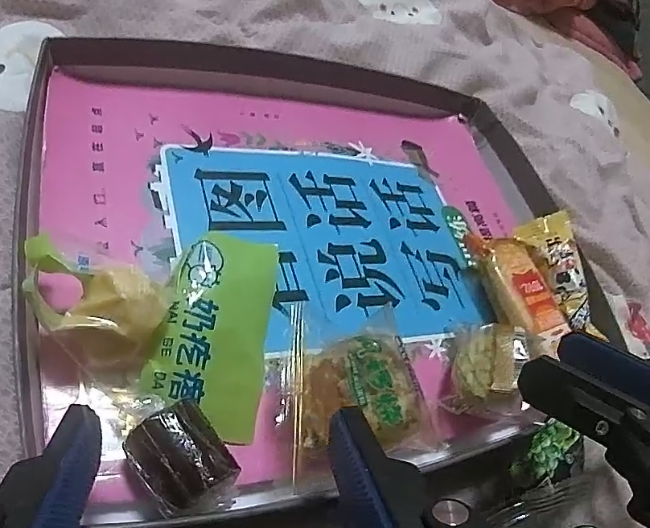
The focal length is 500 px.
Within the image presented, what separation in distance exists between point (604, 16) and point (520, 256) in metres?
1.399

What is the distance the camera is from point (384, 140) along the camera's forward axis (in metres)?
0.310

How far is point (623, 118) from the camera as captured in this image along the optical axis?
792mm

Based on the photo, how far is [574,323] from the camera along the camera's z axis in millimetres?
256

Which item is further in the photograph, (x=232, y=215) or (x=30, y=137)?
(x=232, y=215)

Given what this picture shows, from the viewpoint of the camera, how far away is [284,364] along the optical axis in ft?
0.618

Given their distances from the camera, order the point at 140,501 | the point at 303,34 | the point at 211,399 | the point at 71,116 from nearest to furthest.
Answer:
the point at 140,501
the point at 211,399
the point at 71,116
the point at 303,34

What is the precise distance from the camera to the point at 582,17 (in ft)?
3.764

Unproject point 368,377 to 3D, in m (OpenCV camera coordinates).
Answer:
(0.015, 0.038, 0.166)

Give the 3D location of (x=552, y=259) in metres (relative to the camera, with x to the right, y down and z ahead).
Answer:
(0.138, -0.004, 0.278)

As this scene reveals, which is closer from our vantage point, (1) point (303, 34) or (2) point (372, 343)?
(2) point (372, 343)

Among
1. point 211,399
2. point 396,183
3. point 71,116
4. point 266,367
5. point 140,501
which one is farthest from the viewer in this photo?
point 396,183

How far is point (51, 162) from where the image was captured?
192mm

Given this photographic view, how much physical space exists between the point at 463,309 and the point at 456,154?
130mm

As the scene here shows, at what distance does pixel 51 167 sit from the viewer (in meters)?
0.191

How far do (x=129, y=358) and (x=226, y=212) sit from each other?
0.303ft

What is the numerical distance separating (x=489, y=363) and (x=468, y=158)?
7.10 inches

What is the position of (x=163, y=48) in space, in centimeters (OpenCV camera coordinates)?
(-8.2, -11.7, 23.9)

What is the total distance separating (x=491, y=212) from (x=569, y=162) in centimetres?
14.0

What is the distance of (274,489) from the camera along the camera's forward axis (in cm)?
15.3

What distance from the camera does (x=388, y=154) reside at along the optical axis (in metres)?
0.302

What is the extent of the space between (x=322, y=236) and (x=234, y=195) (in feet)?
0.151

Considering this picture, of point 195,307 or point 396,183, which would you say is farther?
point 396,183
